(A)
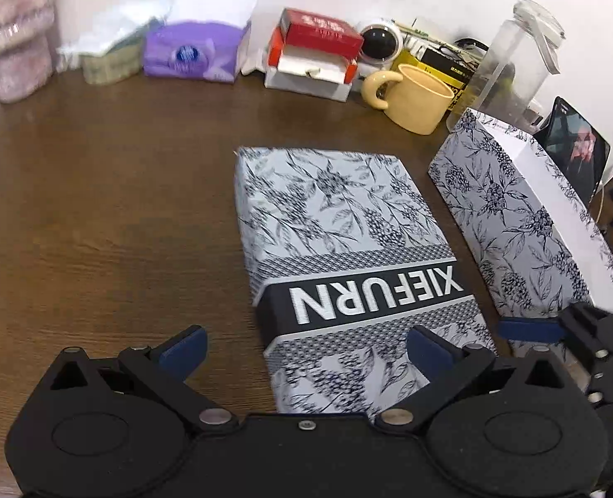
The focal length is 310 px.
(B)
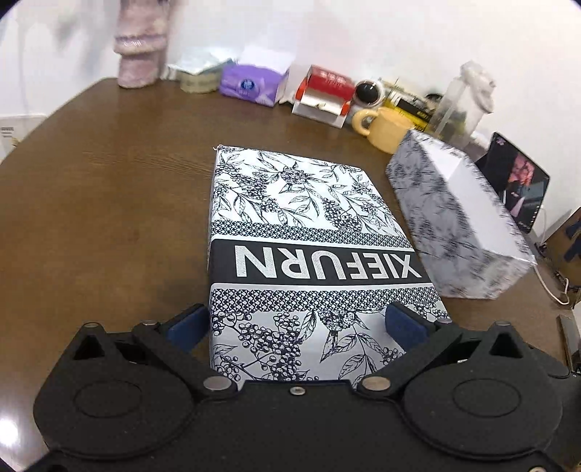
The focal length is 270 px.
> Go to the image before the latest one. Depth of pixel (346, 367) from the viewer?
166 mm
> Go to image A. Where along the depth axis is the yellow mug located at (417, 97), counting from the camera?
379 mm
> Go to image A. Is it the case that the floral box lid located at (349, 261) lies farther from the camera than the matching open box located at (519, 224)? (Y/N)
N
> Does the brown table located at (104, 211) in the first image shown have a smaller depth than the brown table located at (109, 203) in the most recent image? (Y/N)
Y
